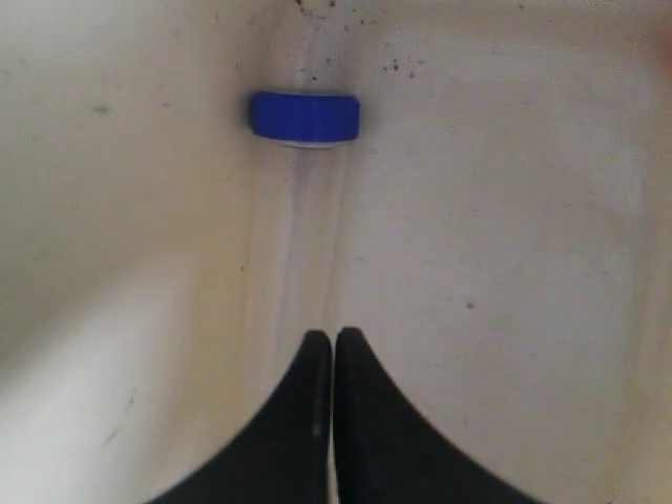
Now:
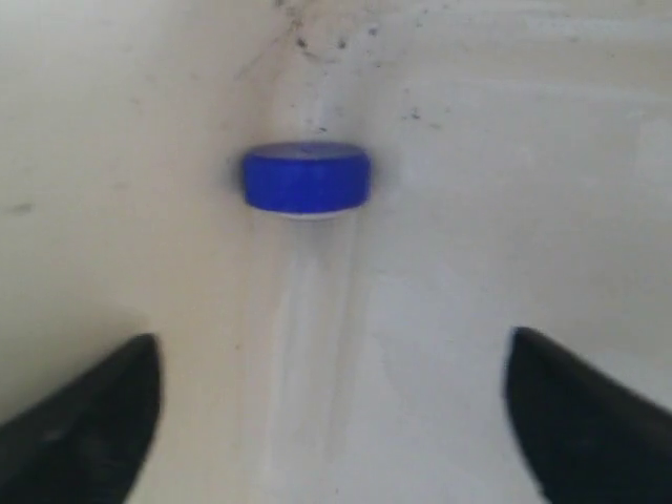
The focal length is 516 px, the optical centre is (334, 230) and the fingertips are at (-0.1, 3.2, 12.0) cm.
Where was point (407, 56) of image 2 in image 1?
[388, 14]
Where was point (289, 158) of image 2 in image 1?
[294, 94]
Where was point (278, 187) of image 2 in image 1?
[286, 118]
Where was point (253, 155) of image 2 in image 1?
[262, 92]
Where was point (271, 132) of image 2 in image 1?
[270, 78]
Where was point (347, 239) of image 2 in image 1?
[339, 168]
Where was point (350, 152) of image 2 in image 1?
[341, 95]
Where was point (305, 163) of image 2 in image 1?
[308, 98]
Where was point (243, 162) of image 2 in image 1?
[251, 99]
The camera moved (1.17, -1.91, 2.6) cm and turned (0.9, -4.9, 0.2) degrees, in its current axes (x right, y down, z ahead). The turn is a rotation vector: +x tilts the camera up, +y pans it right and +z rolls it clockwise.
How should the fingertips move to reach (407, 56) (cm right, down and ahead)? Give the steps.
Same point in image 1: (388, 14)
Lens distortion: small
Without the rotation = (388, 14) rotated by (-0.9, 4.9, -0.2) degrees = (432, 21)
Disparity in y = 21 - 56 = -35 px
Pixels from centre = 21 - 230 = -209 px
Depth = (focal length * move down - pixels from centre * move ahead) / disparity = (516 * (-1.91) - (-209) * 2.6) / (-35) = (-985.56 - (-543.4)) / (-35) = -442.16 / (-35) = 12.6 cm
Right of the camera = (x - centre x) * depth / focal length = (407 - 334) * 12.6 / 516 = 1.8 cm
Down from the camera = (y - centre y) * depth / focal length = (56 - 230) * 12.6 / 516 = -4.2 cm
From the fingertips = (right, down, depth) - fingertips = (1.8, -4.2, 12.6) - (-0.1, 3.2, 12.0) = (1.9, -7.4, 0.6) cm
Between the fingers? no
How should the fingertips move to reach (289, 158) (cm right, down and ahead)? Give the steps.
Same point in image 1: (294, 94)
Lens distortion: small
Without the rotation = (294, 94) rotated by (-0.9, 4.9, -0.2) degrees = (338, 103)
Disparity in y = 103 - 158 = -55 px
Pixels from centre = 103 - 230 = -127 px
Depth = (focal length * move down - pixels from centre * move ahead) / disparity = (516 * (-1.91) - (-127) * 2.6) / (-55) = (-985.56 - (-330.2)) / (-55) = -655.36 / (-55) = 11.9 cm
Right of the camera = (x - centre x) * depth / focal length = (289 - 334) * 11.9 / 516 = -1.0 cm
Down from the camera = (y - centre y) * depth / focal length = (158 - 230) * 11.9 / 516 = -1.7 cm
From the fingertips = (right, down, depth) - fingertips = (-1.0, -1.7, 11.9) - (-0.1, 3.2, 12.0) = (-0.9, -4.9, -0.1) cm
Between the fingers? no
